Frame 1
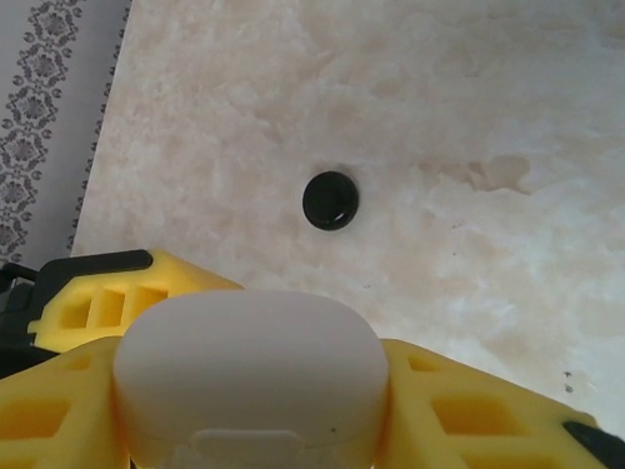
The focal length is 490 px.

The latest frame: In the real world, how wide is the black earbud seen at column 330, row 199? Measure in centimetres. approximately 4.7 centimeters
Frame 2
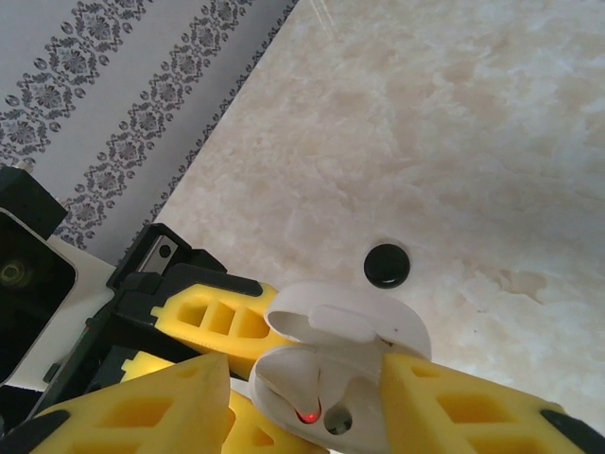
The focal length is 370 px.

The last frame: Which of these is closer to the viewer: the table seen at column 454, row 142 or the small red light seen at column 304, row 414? the small red light
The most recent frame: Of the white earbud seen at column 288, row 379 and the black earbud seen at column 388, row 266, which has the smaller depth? the white earbud
